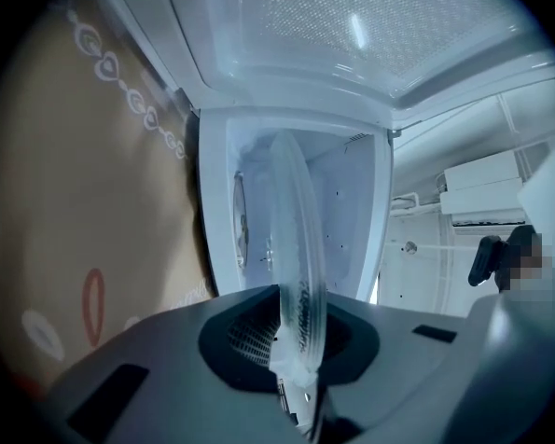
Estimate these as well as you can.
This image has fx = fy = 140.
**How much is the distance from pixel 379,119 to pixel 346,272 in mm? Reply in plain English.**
Pixel 379,119 and pixel 346,272 are 234mm apart.

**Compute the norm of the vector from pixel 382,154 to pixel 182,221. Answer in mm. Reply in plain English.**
The 3D distance between pixel 382,154 and pixel 182,221 comes to 244mm.

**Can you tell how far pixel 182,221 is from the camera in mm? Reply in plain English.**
The estimated depth of pixel 182,221 from the camera is 125mm.

